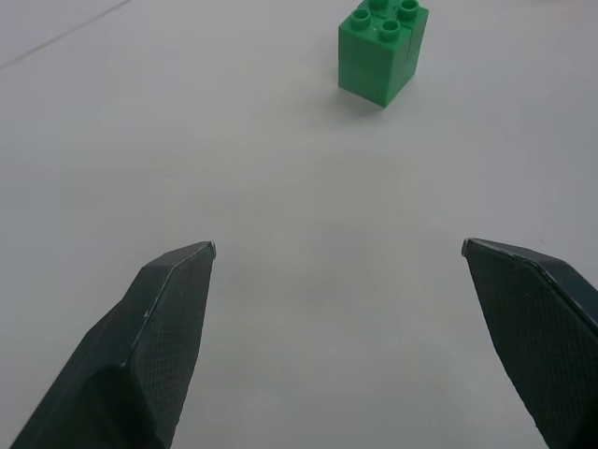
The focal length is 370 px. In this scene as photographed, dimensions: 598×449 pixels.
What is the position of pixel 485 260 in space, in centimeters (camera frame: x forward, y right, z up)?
(9.0, 4.6, -0.9)

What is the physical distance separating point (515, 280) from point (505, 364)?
0.02 metres

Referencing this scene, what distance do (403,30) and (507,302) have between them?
0.446ft

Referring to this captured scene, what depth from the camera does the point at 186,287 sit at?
0.08 m

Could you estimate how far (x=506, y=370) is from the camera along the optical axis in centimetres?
8.0

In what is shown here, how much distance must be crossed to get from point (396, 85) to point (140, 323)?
17.0 centimetres

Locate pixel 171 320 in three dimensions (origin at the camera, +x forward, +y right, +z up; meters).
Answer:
(0.070, -0.024, -0.018)

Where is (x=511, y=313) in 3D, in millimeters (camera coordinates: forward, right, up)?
(79, 46, -19)

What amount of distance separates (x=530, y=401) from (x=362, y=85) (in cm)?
15.8

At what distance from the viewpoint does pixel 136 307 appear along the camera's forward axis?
0.06 meters

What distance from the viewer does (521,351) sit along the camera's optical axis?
0.247 feet

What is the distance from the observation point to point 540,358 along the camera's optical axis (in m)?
0.07

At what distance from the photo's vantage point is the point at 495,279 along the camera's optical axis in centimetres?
8.5

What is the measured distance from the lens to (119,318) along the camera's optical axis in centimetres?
6.2

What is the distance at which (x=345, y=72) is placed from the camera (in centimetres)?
18.8

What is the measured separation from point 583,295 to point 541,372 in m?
0.02

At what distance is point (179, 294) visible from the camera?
0.244ft
